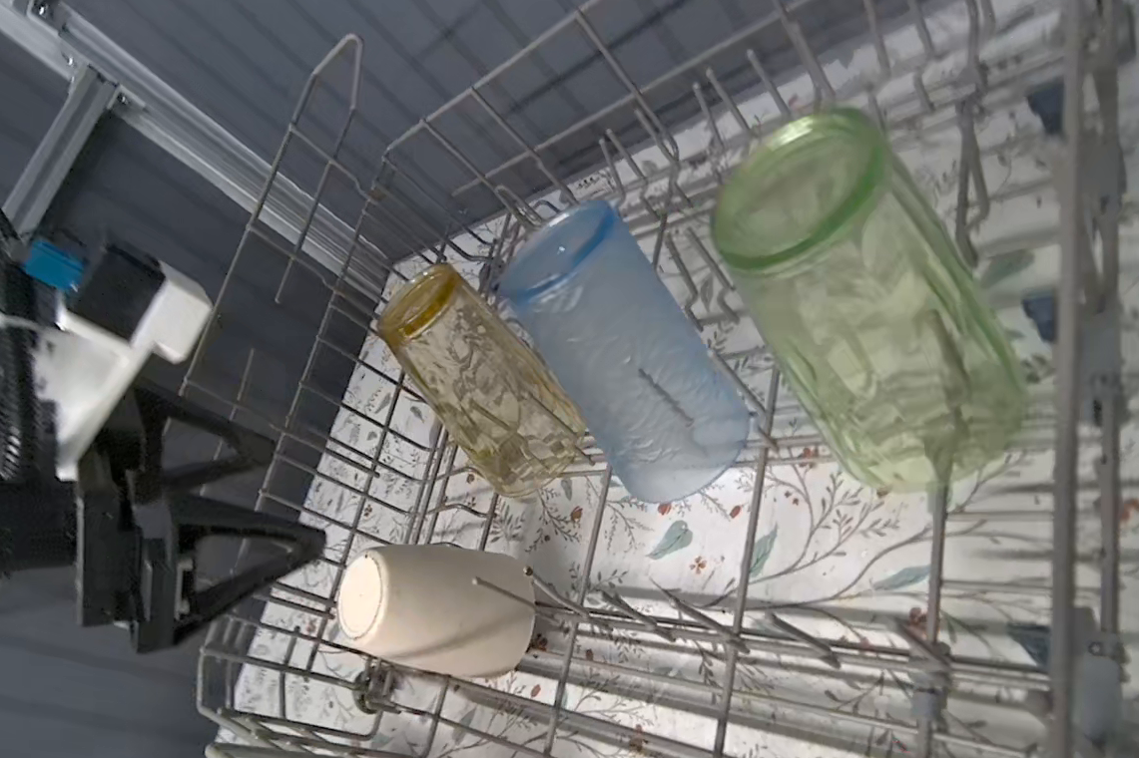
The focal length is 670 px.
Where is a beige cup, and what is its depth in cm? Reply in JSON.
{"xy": [423, 618], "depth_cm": 37.3}
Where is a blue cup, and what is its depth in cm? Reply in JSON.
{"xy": [616, 340], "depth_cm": 31.4}
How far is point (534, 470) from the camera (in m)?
0.453
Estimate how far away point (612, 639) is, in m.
0.432
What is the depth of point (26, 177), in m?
0.697
